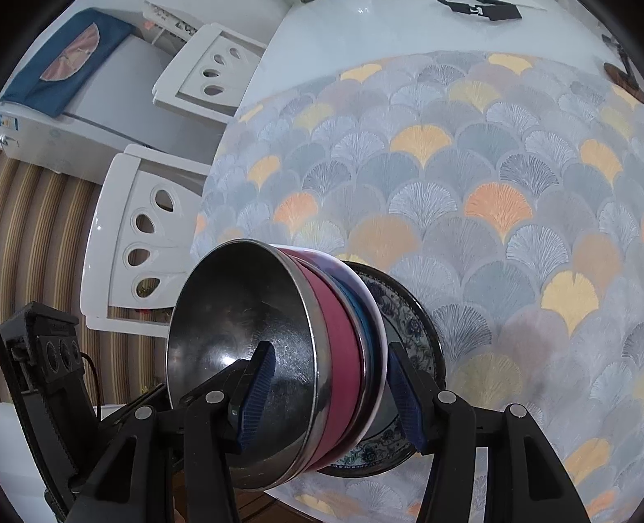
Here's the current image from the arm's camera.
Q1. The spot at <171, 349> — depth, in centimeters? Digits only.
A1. 14

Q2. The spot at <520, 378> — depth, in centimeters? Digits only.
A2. 12

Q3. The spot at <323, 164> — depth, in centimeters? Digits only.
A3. 25

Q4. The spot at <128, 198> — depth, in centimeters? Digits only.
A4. 35

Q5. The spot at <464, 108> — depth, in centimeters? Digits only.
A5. 18

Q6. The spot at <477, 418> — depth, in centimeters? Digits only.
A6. 6

